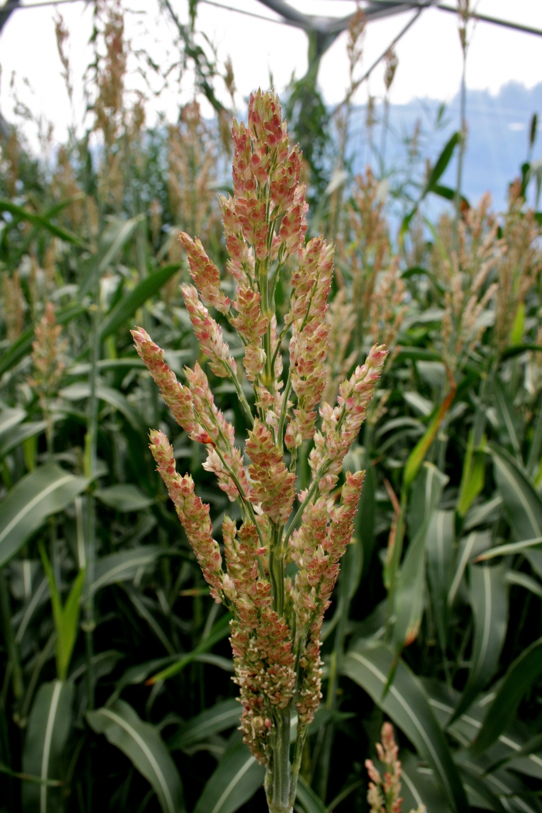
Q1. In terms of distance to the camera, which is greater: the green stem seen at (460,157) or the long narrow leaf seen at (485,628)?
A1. The green stem is the more distant one.

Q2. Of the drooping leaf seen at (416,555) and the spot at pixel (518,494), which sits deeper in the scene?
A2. The spot at pixel (518,494), I'd say.

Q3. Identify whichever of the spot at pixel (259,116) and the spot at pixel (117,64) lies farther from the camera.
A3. I think the spot at pixel (117,64).

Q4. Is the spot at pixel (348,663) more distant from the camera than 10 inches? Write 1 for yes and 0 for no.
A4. 1

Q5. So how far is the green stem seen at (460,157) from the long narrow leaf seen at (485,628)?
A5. My estimate is 20.9 inches.

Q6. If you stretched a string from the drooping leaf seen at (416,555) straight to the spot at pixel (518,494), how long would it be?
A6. ~8.1 inches

